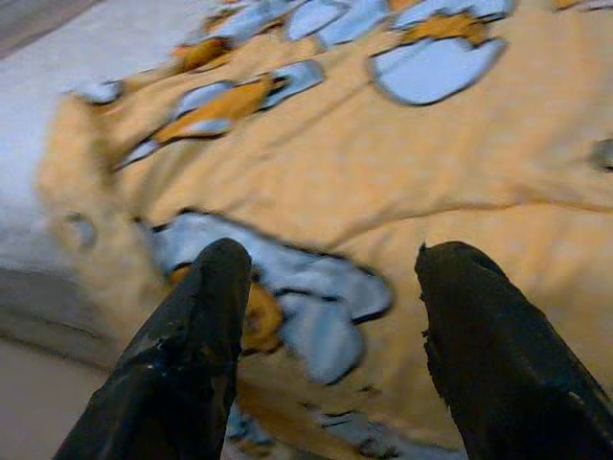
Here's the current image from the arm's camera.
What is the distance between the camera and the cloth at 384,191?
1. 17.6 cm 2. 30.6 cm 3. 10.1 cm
2. 30.6 cm
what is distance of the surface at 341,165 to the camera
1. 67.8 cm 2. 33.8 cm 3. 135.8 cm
2. 33.8 cm
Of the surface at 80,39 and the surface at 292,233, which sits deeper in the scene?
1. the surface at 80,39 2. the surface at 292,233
1. the surface at 80,39
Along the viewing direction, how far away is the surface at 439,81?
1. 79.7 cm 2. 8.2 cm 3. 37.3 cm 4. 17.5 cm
3. 37.3 cm
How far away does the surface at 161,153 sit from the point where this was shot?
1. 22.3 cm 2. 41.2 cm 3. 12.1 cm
2. 41.2 cm
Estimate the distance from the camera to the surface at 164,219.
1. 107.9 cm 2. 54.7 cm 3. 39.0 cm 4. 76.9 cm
3. 39.0 cm
